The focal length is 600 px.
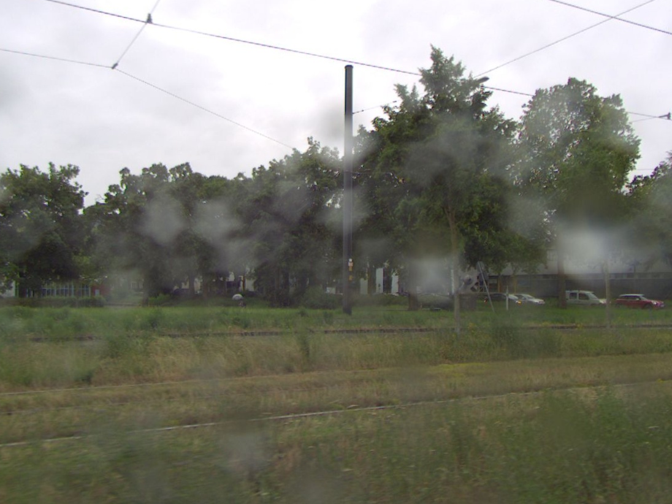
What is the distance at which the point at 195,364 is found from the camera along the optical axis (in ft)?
34.8

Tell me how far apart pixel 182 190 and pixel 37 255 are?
34.0 feet

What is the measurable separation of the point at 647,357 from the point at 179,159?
1303 inches

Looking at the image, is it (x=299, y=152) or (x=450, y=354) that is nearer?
(x=450, y=354)

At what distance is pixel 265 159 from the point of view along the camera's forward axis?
135ft

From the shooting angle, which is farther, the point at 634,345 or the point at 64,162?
the point at 64,162

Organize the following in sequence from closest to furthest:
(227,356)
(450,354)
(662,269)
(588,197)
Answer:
(227,356), (450,354), (588,197), (662,269)

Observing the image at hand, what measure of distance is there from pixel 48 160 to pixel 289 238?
58.5 ft

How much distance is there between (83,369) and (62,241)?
1238 inches

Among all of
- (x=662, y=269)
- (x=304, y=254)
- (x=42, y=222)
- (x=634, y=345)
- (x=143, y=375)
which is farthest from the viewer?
(x=662, y=269)

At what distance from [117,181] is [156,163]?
2933 millimetres

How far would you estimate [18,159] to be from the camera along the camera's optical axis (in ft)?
133

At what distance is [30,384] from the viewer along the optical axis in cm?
872

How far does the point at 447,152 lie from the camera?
16159mm

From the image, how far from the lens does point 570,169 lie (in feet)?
62.2

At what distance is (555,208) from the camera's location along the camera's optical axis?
762 inches

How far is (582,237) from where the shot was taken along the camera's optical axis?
19702 millimetres

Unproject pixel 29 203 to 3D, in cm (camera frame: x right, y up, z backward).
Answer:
(-2091, 323, -3918)

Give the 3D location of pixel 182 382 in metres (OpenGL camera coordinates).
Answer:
(-2.35, -1.91, -8.95)

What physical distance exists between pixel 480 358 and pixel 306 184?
2658cm

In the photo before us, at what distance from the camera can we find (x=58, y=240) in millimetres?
37273

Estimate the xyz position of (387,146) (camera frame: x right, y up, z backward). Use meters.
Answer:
(1.28, 2.65, -16.20)

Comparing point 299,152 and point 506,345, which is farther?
point 299,152
